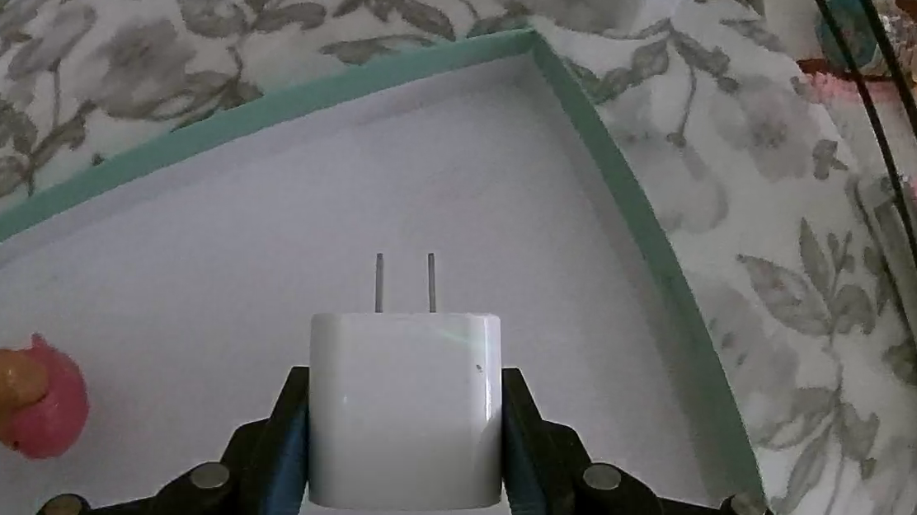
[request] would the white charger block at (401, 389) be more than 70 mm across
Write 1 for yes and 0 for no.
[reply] 0
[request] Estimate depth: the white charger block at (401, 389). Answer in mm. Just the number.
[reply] 97
